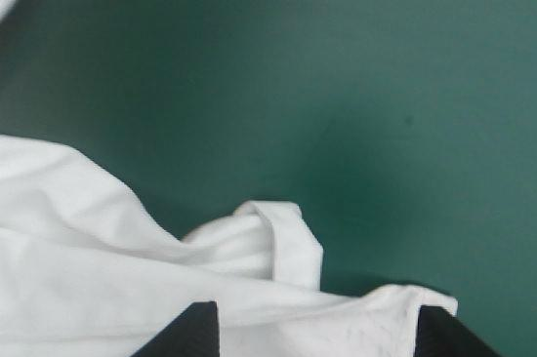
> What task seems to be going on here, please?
Handling or folding cloth
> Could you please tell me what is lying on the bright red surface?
The surface is actually dark green, and a white piece of fabric is lying on it.
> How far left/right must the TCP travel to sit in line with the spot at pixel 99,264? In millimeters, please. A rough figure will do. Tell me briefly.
Approximately 104 mm left.
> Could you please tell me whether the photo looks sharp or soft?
The photo looks rather soft and slightly blurry, with little fine detail.
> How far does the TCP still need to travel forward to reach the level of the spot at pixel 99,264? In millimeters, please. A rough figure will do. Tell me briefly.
Close to 106 mm.
